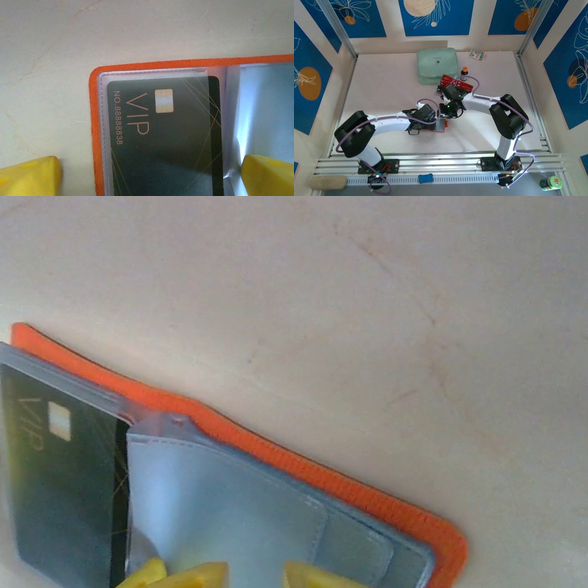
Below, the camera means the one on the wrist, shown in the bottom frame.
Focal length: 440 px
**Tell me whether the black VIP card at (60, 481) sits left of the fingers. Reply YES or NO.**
YES.

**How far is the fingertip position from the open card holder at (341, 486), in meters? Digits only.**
0.028

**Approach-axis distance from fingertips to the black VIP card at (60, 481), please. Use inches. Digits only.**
2.0

